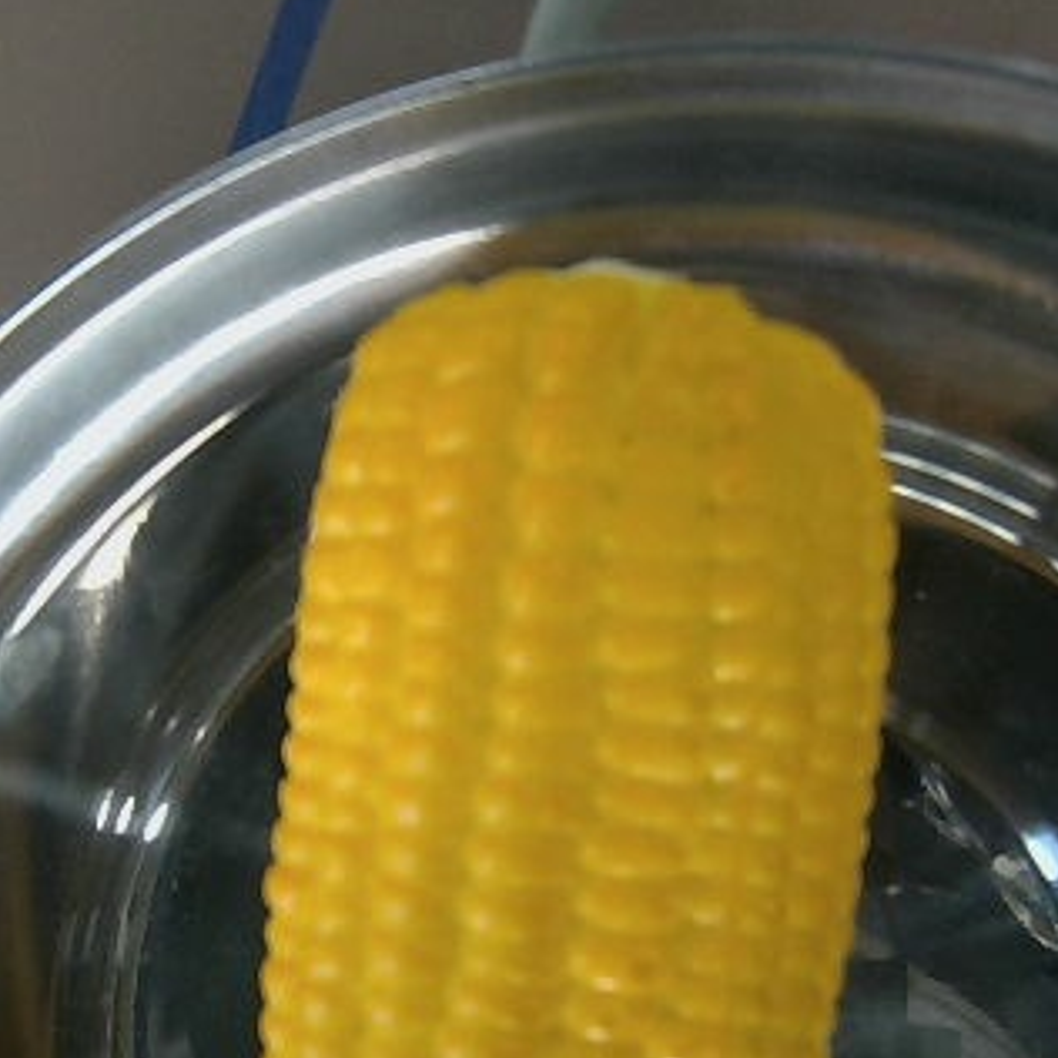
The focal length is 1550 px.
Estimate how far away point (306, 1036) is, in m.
0.136
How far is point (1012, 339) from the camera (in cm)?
17.4
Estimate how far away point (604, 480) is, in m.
0.129
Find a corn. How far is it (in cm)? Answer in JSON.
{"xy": [590, 654], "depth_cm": 13.0}
